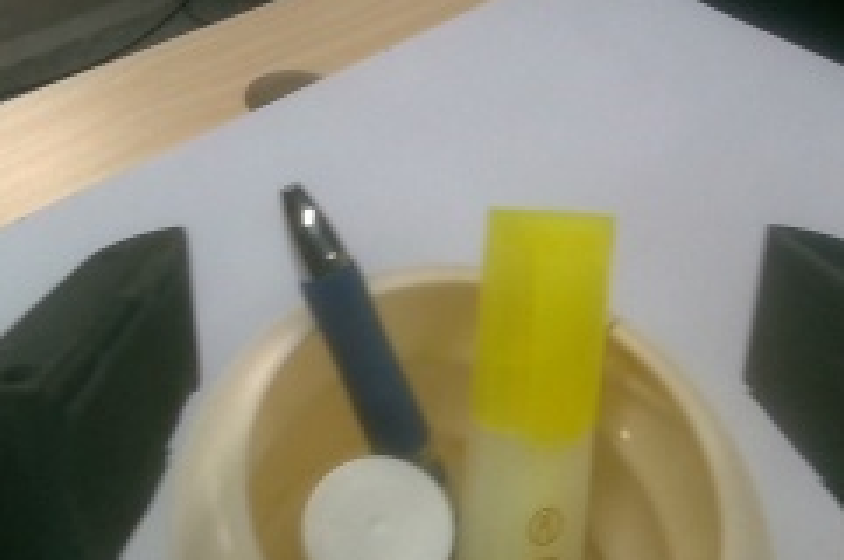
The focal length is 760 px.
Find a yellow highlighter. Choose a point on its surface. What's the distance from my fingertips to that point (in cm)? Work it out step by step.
Where the fingertips would meet: pixel (464, 274), depth ≈ 11.4 cm
Yellow highlighter: pixel (544, 267), depth ≈ 13.0 cm
Ahead = object depth − fingertip depth = 13.0 − 11.4 = 1.6 cm
Right of the fingertips ≈ 1.5 cm
Down from the fingertips ≈ 0.0 cm
Distance = √(ahead² + right² + down²) = √(1.6² + 1.5² + 0.0²) = 2.2 cm
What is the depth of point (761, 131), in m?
0.381
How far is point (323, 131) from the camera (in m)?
0.344
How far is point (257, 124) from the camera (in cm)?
34.2
